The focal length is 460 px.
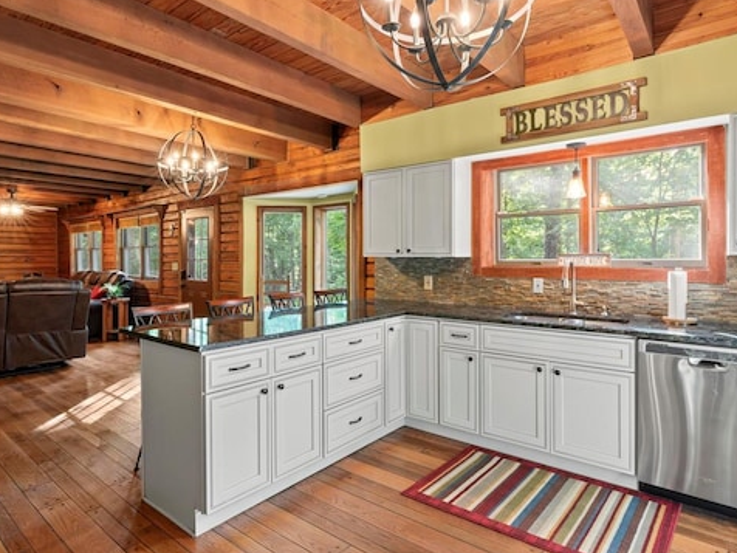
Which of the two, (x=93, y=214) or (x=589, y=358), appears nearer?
(x=589, y=358)

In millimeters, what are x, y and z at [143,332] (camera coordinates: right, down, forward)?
(-1241, 304, 2556)

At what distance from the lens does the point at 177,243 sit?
7.28 m

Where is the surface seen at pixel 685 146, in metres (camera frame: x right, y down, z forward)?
(2.08, -0.86, 2.94)

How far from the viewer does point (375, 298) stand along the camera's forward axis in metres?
4.49

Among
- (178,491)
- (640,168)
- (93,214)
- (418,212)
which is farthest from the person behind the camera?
(93,214)

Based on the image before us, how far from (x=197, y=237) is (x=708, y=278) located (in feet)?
20.4

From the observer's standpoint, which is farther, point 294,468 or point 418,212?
point 418,212

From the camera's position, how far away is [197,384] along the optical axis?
2248 mm

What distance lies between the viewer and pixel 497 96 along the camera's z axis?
3509 mm

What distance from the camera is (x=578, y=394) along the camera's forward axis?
2.75 m

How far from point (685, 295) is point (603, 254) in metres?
0.52

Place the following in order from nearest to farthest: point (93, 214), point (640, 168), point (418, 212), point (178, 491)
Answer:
1. point (178, 491)
2. point (640, 168)
3. point (418, 212)
4. point (93, 214)

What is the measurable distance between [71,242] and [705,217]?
1220 cm

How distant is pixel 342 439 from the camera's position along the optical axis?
9.97ft

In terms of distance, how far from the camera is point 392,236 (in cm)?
393

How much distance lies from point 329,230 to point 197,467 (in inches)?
169

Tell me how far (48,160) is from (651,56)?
255 inches

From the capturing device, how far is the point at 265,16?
238cm

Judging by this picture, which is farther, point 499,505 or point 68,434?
point 68,434

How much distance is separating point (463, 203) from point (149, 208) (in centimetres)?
614

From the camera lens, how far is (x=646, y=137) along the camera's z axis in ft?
9.92

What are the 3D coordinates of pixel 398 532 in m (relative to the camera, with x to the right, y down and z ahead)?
(0.15, 1.25, 2.29)
